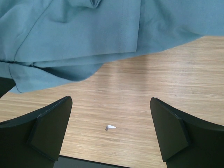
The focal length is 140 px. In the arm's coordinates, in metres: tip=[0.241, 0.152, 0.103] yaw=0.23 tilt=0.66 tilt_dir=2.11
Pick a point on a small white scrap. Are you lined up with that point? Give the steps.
Small white scrap: pixel (110, 126)
Spot straight below the gripper: (123, 81)
Gap right in the image ≈ -0.022 m
Gap up in the image ≈ -0.093 m
Image right, in the arm's axes = (cos(yaw), sin(yaw)) = (cos(0.23), sin(0.23)) = (0.974, 0.228)
Image up, in the arm's axes = (-sin(yaw), cos(yaw)) = (-0.228, 0.974)
Move = gap right · image right + gap up · image up = -0.022 · (0.974, 0.228) + (-0.093) · (-0.228, 0.974) = (0.000, -0.096) m
Target = tip + move = (0.241, 0.152) + (0.000, -0.096) = (0.241, 0.056) m
Length of the move = √(0.000² + (-0.096)²) = 0.096 m
Lined up (within 0.02 m)? 0.096 ≥ 0.02, so no
